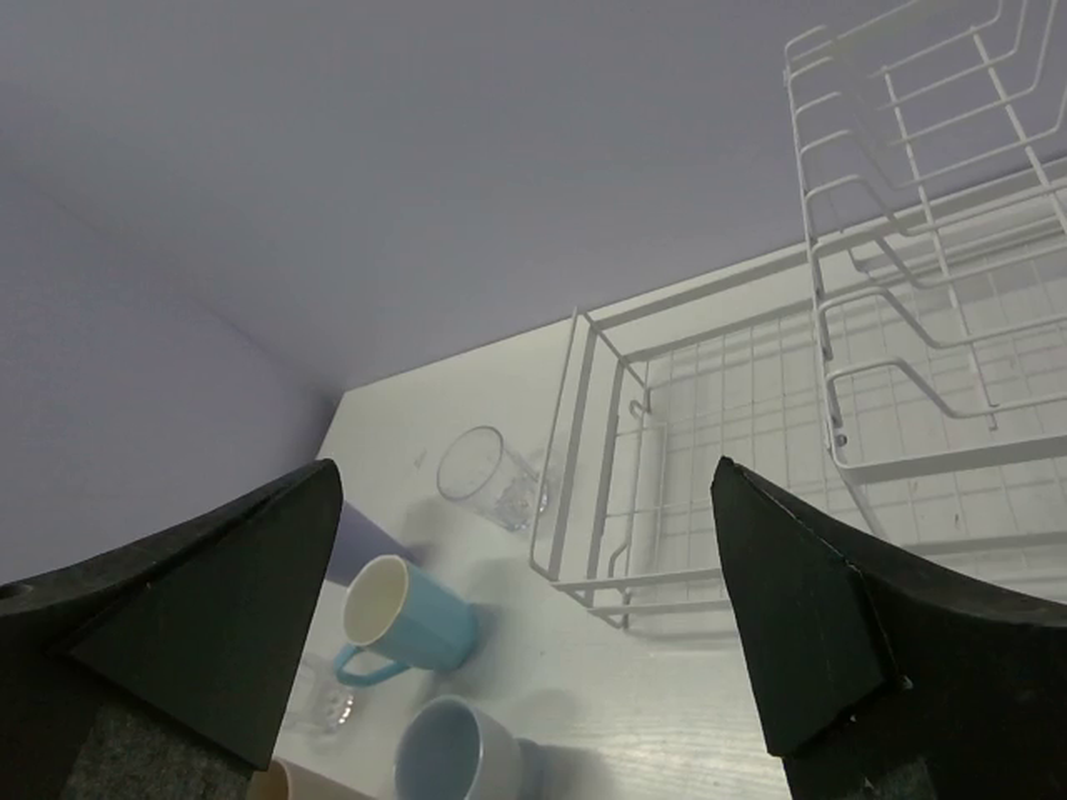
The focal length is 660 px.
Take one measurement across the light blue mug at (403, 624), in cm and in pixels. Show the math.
Physical size ≈ 12.6 cm
Opposite edges: (343, 615), (478, 637)
Size in pixels = √((478 − 343)² + (637 − 615)²) = 137 px
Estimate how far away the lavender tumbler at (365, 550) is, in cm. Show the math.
Physical size ≈ 6.7 cm
Opposite edges: (340, 583), (381, 531)
Size in pixels = √((381 − 340)² + (583 − 531)²) = 66 px
Depth = focal length × physical size / size in pixels = 660 × 6.7 / 66 = 67.0 cm
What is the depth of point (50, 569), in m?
0.747
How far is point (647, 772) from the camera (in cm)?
46.8
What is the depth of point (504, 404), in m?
0.813
